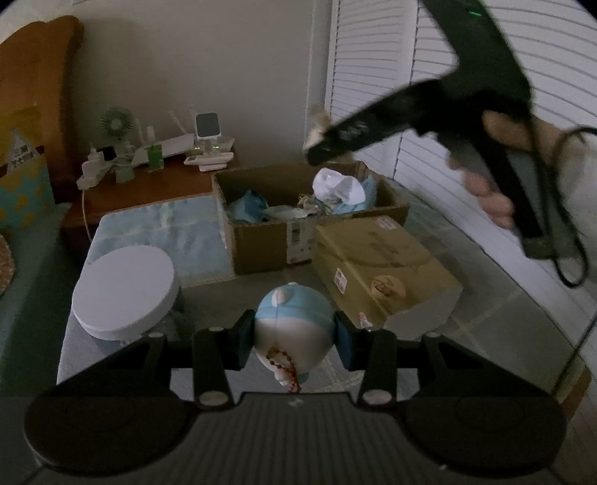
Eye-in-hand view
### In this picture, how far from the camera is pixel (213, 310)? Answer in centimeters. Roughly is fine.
Estimated at 26cm.

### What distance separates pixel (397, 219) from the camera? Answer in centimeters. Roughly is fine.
Estimated at 33cm.

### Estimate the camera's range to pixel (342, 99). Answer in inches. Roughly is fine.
Estimated at 31in.

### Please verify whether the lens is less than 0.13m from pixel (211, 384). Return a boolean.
True

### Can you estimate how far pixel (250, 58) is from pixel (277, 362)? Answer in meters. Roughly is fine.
About 0.94m.

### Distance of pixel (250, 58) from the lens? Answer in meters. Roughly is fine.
The depth is 0.75m.

